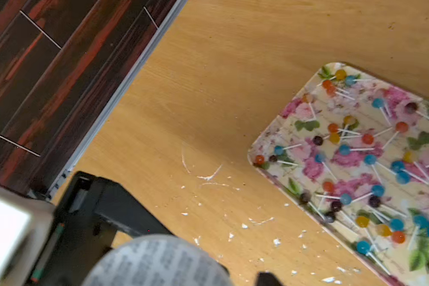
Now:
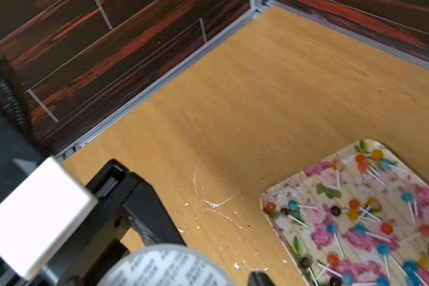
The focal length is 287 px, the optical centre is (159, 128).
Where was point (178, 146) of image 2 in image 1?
[159, 136]
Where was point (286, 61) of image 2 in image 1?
[235, 18]
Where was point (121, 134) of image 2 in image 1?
[103, 145]
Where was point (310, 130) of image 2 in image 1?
[275, 74]
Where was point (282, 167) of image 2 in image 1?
[259, 118]
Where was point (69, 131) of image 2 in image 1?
[53, 160]
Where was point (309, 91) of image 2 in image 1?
[263, 38]
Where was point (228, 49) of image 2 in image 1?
[178, 27]
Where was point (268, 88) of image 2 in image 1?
[226, 49]
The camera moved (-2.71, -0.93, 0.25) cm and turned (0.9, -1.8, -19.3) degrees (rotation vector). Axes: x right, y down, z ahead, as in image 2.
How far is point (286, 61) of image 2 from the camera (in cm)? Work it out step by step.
Match in image 1: (235, 18)
Lens distortion: small, but non-square pixels can throw off triangulation
Estimated depth ≈ 63.8 cm
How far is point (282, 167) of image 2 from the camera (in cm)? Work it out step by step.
Match in image 1: (259, 118)
Lens distortion: small
Corrected for the turn = (259, 118) rotated by (-0.9, 1.8, 19.3) degrees = (266, 158)
Disparity in x = 266 - 282 = -16 px
Pixels from centre = 266 - 159 = 107 px
Depth = (focal length * move right - pixels from centre * move ahead) / disparity = (287 * (-2.71) - 107 * 0.25) / (-16) = (-777.77 - 26.75) / (-16) = -804.52 / (-16) = 50.3 cm
